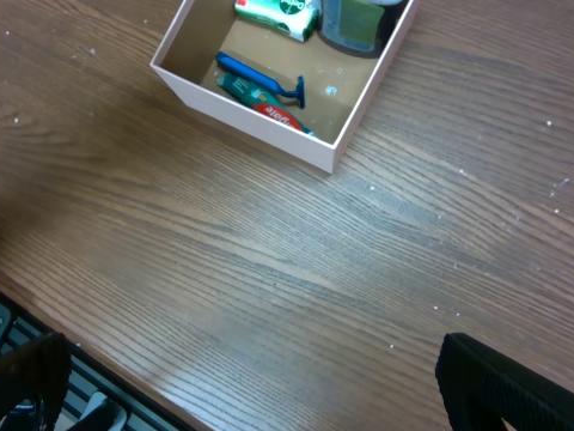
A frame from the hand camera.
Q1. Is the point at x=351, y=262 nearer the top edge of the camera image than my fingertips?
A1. yes

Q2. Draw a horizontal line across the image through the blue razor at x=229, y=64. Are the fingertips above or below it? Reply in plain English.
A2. In the image, the fingertips are below the blue razor at x=229, y=64.

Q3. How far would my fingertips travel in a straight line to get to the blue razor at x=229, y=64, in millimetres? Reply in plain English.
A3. roughly 386 millimetres

